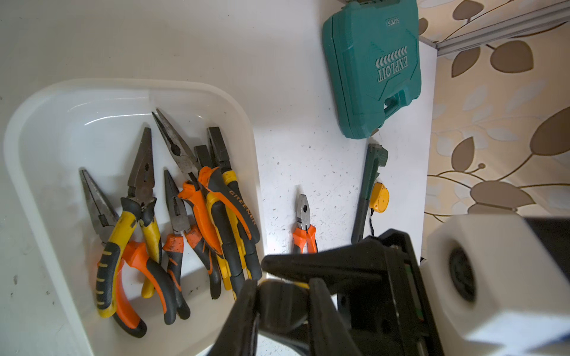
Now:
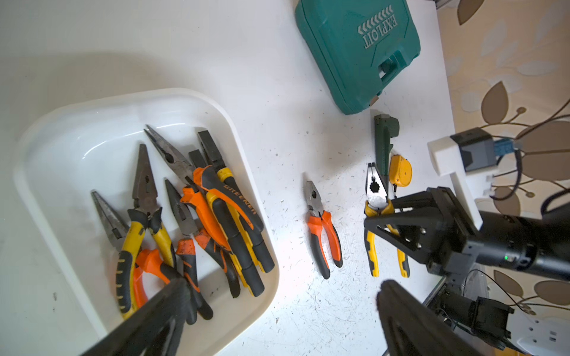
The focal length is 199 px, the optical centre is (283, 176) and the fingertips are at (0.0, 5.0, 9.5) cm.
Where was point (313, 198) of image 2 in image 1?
[303, 211]
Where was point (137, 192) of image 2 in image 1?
[134, 180]
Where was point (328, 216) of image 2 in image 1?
[313, 230]
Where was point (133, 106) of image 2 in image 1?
[148, 90]
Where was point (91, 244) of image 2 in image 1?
[74, 229]
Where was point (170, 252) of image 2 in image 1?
[157, 247]
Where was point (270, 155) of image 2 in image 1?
[271, 163]
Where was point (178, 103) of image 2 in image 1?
[198, 97]
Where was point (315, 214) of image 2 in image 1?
[302, 227]
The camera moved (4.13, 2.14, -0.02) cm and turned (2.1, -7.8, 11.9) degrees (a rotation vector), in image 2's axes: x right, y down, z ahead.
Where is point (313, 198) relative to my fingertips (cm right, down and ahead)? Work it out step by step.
In image 1: (303, 211)
Lens distortion: small
Corrected for the turn = (303, 211) rotated by (-2.1, 7.8, -11.9) degrees = (339, 212)
Parallax in x = 339 - 313 = 26 px
Pixels from centre = 339 - 283 = 56 px
Depth = (focal length × move right - pixels from centre × move ahead) / parallax = (199 × 4.13 - 56 × (-0.02)) / 26 = (821.87 - (-1.12)) / 26 = 822.99 / 26 = 31.7 cm
Right of the camera ≈ 4.7 cm
Down from the camera ≈ 3.2 cm
From the fingertips = (right, down, depth) - fingertips = (4.7, 3.2, 31.7) - (0.0, 5.0, 9.5) = (4.7, -1.8, 22.2) cm
Between the fingers? no
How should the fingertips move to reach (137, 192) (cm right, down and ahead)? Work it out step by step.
In image 1: (134, 180)
Lens distortion: small
Corrected for the turn = (134, 180) rotated by (-2.1, 7.8, -11.9) degrees = (176, 212)
Parallax in x = 176 - 137 = 39 px
Pixels from centre = 176 - 283 = -107 px
Depth = (focal length × move right - pixels from centre × move ahead) / parallax = (199 × 4.13 - (-107) × (-0.02)) / 39 = (821.87 - 2.14) / 39 = 819.73 / 39 = 21.0 cm
Right of the camera = (x - centre x) × depth / focal length = (137 - 283) × 21.0 / 199 = -15.4 cm
Down from the camera = (y - centre y) × depth / focal length = (192 - 176) × 21.0 / 199 = 1.7 cm
From the fingertips = (right, down, depth) - fingertips = (-15.4, 1.7, 21.0) - (0.0, 5.0, 9.5) = (-15.4, -3.3, 11.5) cm
Between the fingers? no
